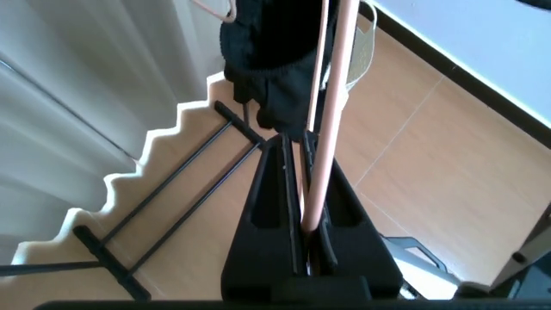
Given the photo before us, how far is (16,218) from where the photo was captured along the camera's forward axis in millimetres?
899

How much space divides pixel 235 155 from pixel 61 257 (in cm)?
75.6

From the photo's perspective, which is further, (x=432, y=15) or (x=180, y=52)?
(x=432, y=15)

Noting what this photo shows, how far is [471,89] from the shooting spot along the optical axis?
1.456 metres

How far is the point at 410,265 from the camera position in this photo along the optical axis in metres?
0.900

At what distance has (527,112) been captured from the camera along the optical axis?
137.0 cm

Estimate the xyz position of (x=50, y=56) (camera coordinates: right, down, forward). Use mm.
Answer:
(-490, -220, 613)

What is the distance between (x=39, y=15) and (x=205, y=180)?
74.9 centimetres

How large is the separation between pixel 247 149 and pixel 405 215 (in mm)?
768

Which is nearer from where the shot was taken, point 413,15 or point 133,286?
point 133,286

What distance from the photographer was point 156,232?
1.089 m

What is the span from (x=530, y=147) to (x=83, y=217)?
2.076 metres

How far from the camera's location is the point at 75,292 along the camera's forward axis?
101.6 cm

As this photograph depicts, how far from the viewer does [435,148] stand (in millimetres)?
1369

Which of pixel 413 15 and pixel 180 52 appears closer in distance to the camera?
pixel 180 52

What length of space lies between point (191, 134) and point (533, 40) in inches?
58.29

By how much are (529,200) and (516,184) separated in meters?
0.083

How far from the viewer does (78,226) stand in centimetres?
106.9

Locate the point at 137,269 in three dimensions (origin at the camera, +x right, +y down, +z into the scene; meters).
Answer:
(-0.507, 0.423, 1.044)

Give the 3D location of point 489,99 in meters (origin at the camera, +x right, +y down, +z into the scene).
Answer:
(1.119, -0.293, 1.437)

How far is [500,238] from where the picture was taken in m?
1.239
